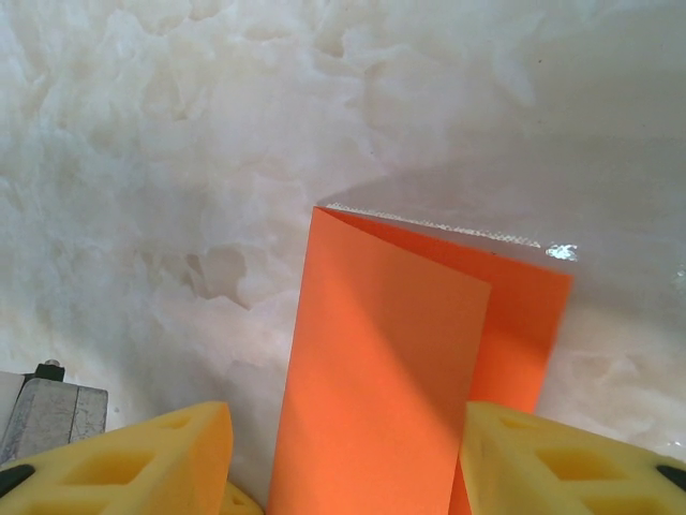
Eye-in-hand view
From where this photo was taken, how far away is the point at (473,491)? approx. 0.084 m
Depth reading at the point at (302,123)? approx. 0.163 m
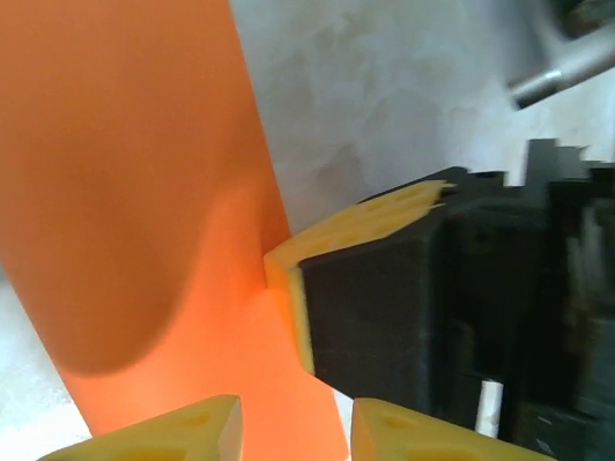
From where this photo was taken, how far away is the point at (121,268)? approx. 0.132 m
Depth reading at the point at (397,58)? approx. 0.173 m
